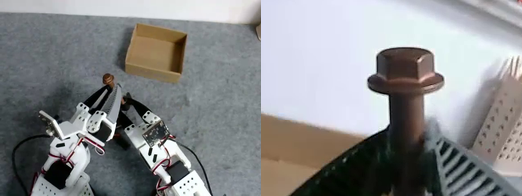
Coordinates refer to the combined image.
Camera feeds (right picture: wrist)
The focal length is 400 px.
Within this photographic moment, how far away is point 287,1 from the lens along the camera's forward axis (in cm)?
45.9

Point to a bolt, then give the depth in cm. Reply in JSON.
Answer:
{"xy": [405, 131], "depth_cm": 11.5}

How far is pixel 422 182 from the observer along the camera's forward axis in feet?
0.395

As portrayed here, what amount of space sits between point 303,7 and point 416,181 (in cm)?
38.8

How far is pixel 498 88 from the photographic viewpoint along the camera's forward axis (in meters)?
0.655

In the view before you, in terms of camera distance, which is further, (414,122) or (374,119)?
(374,119)

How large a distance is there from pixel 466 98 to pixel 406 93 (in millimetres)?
543

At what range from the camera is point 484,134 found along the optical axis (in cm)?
66.1

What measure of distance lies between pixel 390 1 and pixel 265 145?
0.226m

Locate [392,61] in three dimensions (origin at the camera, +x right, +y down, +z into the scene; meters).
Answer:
(0.000, -0.010, 0.107)

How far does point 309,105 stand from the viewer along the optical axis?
0.537 metres

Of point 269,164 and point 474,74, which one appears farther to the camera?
point 474,74

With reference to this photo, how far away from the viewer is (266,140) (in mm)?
443

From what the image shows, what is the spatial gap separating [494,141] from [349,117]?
239mm

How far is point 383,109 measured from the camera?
59.4 centimetres

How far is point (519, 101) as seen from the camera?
60.0 cm

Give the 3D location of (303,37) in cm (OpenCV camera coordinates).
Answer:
(-10.5, -7.2, 48.8)

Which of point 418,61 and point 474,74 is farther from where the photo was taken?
point 474,74
